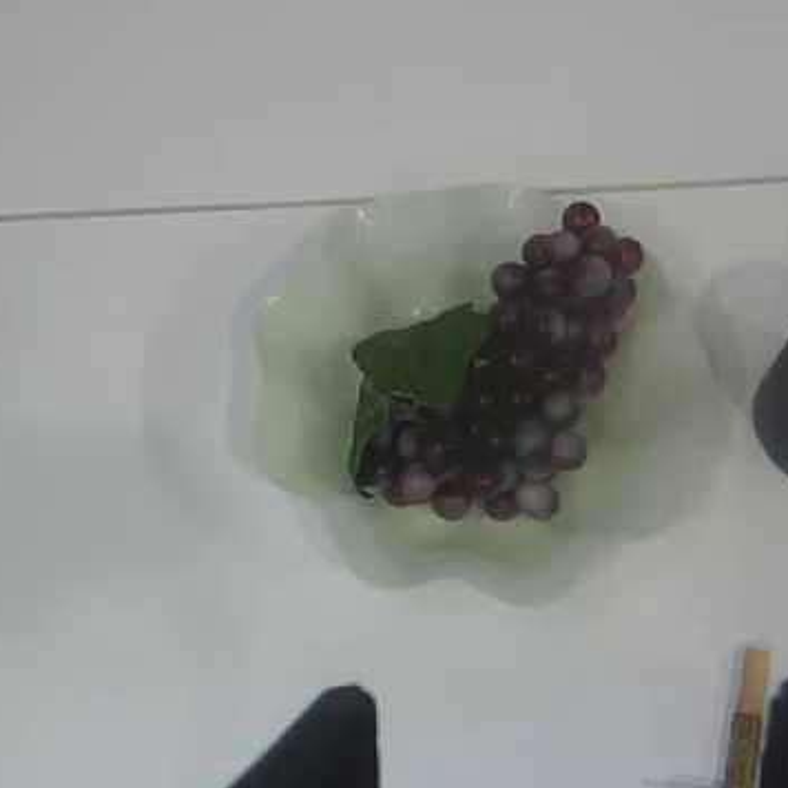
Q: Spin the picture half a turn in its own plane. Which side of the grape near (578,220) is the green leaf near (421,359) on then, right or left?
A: right
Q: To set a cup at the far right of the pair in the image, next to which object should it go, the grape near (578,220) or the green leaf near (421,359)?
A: the grape
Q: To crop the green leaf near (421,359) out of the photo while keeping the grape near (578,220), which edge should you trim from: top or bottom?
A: bottom
